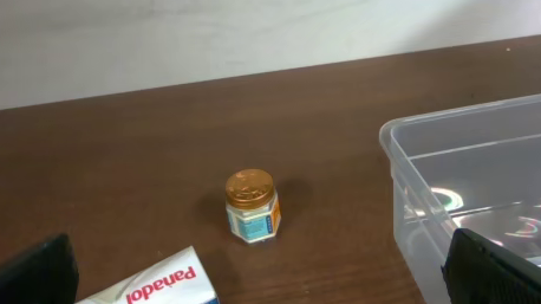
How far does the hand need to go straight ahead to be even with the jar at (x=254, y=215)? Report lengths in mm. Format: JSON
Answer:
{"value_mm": 170}
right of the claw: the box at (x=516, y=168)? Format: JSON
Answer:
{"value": true}
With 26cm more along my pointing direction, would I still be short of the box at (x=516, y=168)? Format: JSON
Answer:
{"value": false}
